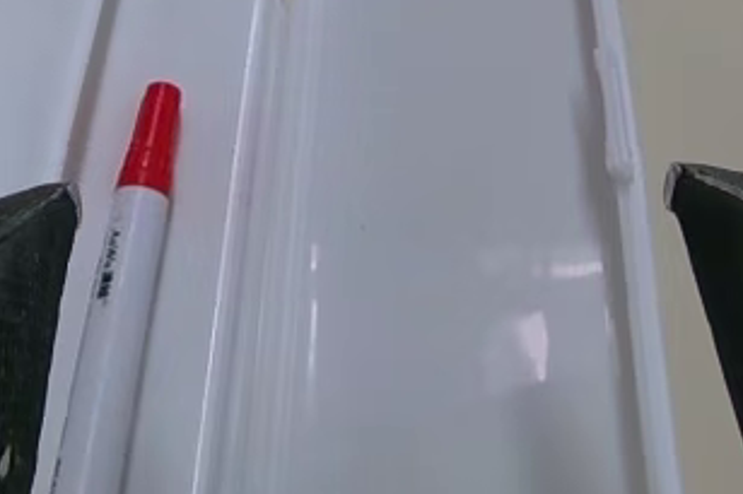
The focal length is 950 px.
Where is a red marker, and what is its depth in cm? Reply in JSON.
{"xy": [109, 401], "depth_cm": 21.0}
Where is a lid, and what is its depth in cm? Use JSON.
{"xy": [469, 324], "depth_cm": 18.8}
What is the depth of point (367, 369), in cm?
20.3
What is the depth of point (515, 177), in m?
0.19
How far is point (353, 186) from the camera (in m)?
0.23
